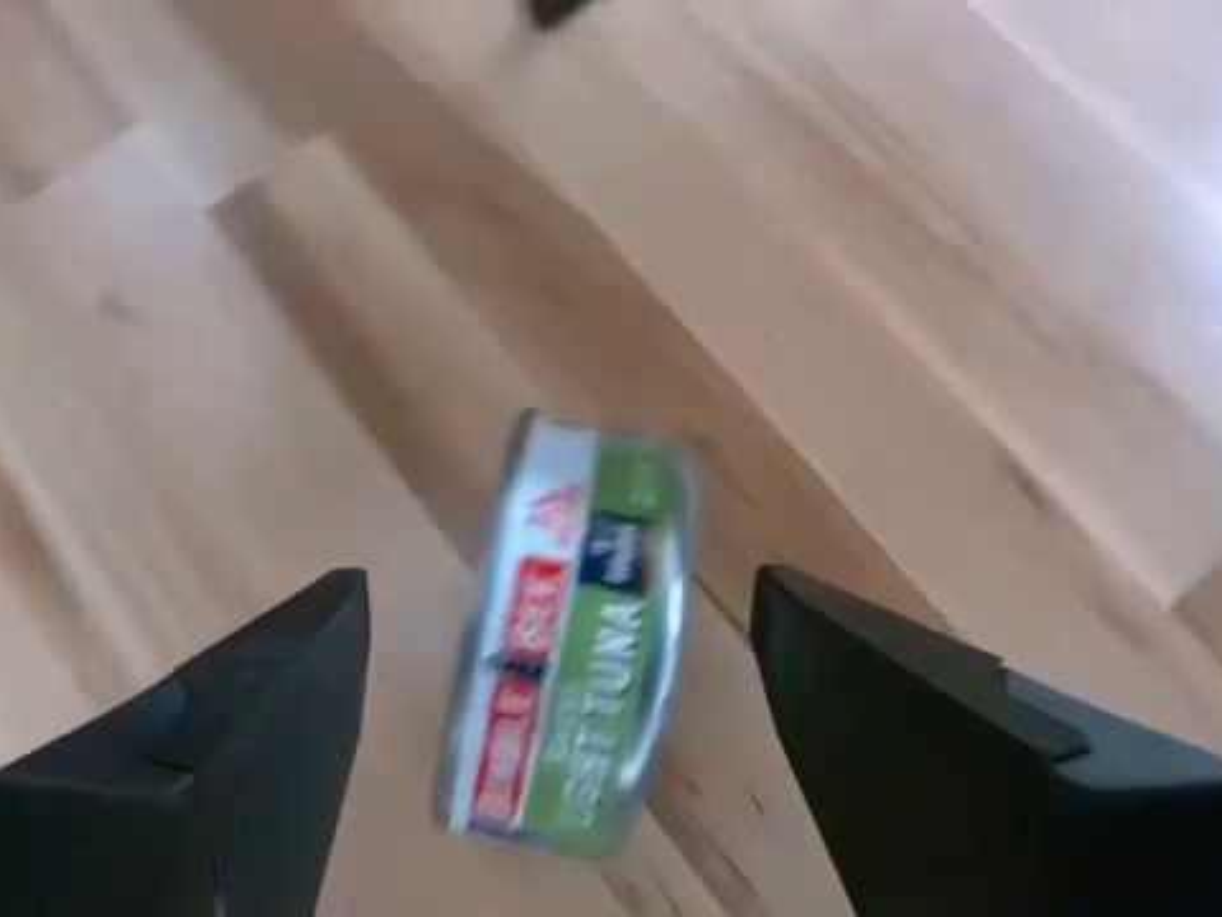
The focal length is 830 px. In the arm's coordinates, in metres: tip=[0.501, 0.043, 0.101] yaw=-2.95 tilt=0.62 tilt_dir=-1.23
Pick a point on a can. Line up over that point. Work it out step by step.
Can: at (589, 747)
Going straight down, the gripper lands at: (574, 613)
Offset right in the picture ≈ 0.001 m
Offset up in the picture ≈ -0.020 m
Picture right, in the arm's axes = (cos(yaw), sin(yaw)) = (cos(-2.95), sin(-2.95)) = (-0.982, -0.190)
Picture up, in the arm's axes = (-sin(yaw), cos(yaw)) = (0.190, -0.982)
Move = offset right · picture right + offset up · picture up = 0.001 · (-0.982, -0.190) + (-0.020) · (0.190, -0.982) = (-0.005, 0.019) m
Target = tip + move = (0.501, 0.043) + (-0.005, 0.019) = (0.496, 0.062) m
Length of the move = √((-0.005)² + 0.019²) = 0.01965 m
Lined up already (within 0.02 m)? 0.01965 < 0.02, so yes
